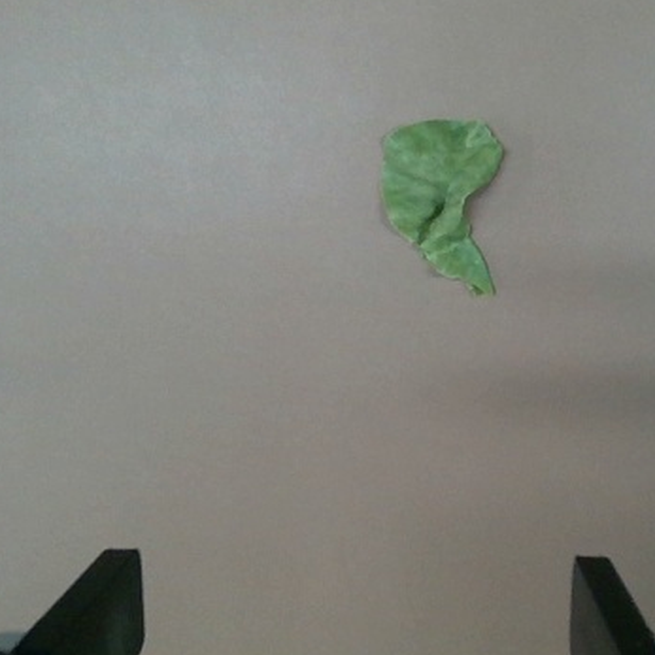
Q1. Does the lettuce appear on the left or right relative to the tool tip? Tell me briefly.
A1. The lettuce is positioned to the gripper's right.

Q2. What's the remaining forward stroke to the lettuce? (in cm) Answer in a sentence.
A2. For the fingertips to be even with the lettuce, the arm must advance 42.6 centimetres.

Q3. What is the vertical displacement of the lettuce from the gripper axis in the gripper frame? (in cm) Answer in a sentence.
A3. In the tool frame, the up-or-down offset from the tool line to the lettuce is 11.6 centimetres up.

